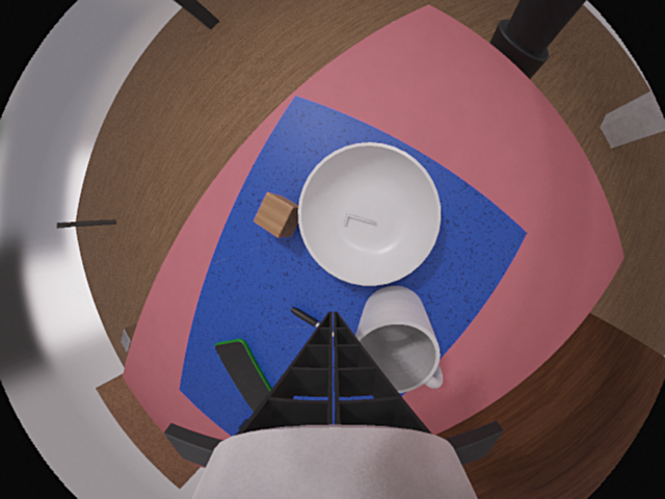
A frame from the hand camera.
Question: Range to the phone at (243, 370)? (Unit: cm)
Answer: About 29.0 cm

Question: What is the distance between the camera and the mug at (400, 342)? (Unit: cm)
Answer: About 22.5 cm

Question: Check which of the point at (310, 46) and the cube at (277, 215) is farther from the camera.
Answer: The point at (310, 46)

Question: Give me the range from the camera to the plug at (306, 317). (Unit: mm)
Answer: About 250 mm

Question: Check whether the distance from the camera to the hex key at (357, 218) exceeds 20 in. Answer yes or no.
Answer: No

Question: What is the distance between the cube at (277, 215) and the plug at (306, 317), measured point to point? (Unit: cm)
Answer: About 12.1 cm

